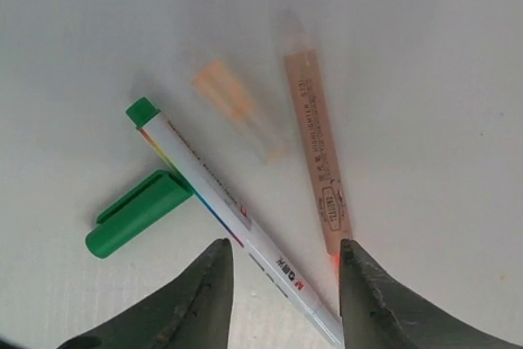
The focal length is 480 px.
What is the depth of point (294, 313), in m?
0.20
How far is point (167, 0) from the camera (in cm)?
16.3
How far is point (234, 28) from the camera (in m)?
0.17
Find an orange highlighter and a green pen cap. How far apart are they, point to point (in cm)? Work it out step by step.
Orange highlighter: pixel (303, 70), depth ≈ 16.9 cm
Green pen cap: pixel (163, 190), depth ≈ 17.3 cm
Gap across the image ≈ 6.5 cm
Depth gap = 17.3 - 16.9 = 0.4 cm
Distance = √(gap across the image² + depth gap²) = √(6.5² + 0.4²) = 6.5 cm
